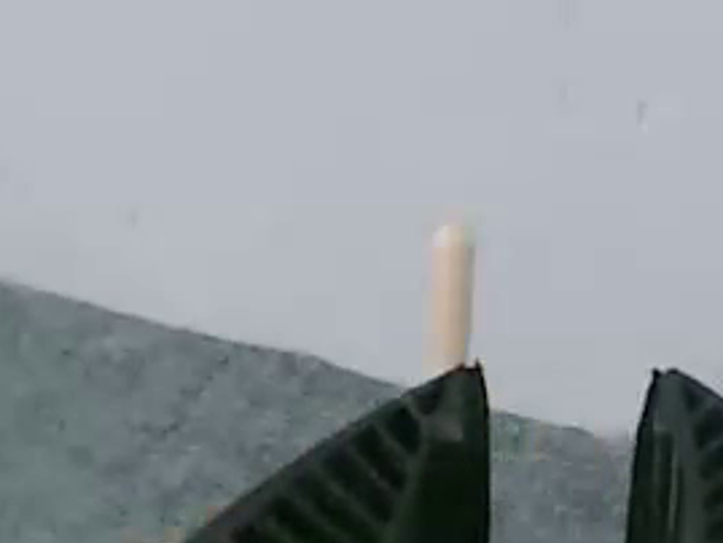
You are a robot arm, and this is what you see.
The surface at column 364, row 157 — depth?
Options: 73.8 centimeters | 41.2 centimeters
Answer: 41.2 centimeters
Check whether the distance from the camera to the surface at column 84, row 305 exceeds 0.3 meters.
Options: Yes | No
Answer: Yes
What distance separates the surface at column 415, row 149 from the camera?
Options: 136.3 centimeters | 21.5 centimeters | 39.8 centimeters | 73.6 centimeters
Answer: 39.8 centimeters
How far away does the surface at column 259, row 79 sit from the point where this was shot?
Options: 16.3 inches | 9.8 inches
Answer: 16.3 inches
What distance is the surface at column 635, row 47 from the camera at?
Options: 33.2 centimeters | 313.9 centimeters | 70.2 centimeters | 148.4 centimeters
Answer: 33.2 centimeters
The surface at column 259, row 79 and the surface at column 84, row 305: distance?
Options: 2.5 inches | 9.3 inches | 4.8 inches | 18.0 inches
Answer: 4.8 inches
